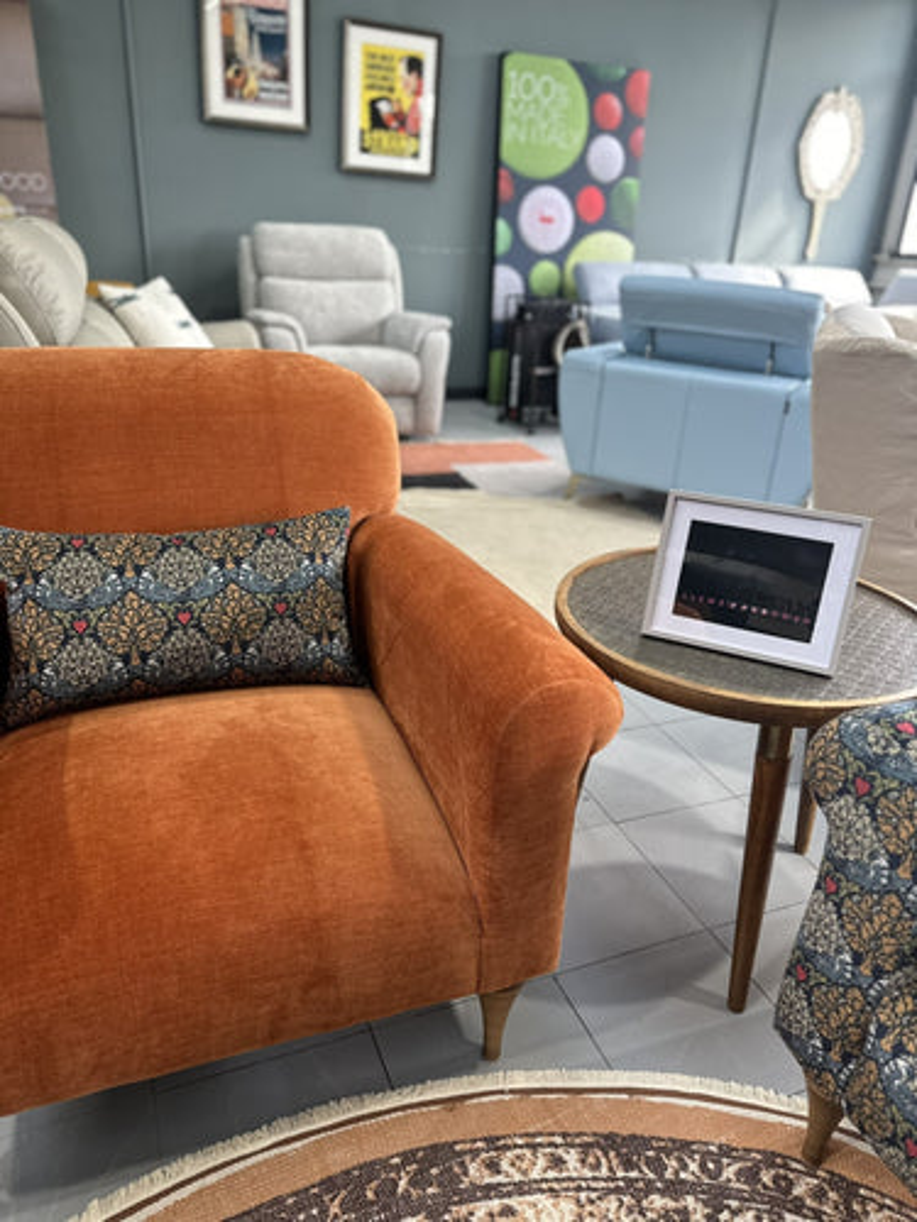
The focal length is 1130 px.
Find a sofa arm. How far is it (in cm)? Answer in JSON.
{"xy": [482, 724], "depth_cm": 154.9}
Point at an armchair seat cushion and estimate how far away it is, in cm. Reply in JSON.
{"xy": [375, 365], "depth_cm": 438.9}
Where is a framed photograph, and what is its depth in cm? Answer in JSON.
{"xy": [756, 580], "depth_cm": 175.7}
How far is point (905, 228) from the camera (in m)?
6.428
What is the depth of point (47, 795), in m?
1.598
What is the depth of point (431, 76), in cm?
488.4
